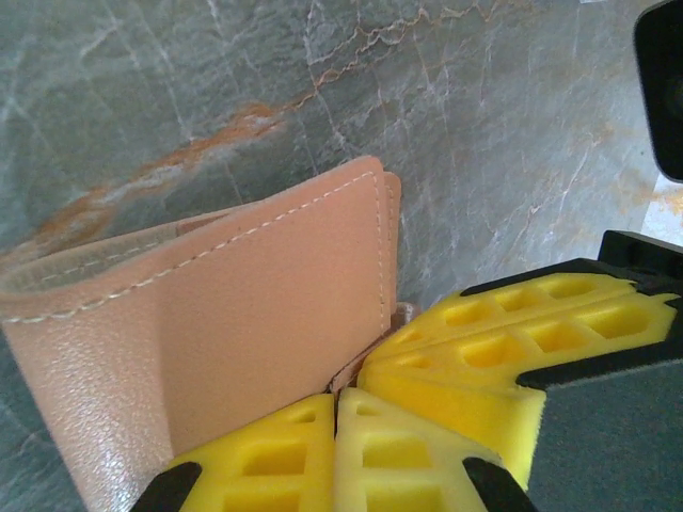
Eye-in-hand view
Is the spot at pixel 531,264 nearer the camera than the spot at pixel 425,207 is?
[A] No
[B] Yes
[A] No

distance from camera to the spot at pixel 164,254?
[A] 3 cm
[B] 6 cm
[B] 6 cm

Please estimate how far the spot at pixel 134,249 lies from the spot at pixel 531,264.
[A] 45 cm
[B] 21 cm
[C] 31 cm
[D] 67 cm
[B] 21 cm

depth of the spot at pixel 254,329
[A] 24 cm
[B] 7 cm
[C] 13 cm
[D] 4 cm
[B] 7 cm

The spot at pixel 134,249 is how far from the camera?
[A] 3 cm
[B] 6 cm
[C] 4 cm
[B] 6 cm

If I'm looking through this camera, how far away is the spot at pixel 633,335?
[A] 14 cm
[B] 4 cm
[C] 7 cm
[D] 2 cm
[C] 7 cm

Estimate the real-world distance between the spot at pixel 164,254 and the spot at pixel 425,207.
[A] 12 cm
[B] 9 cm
[B] 9 cm

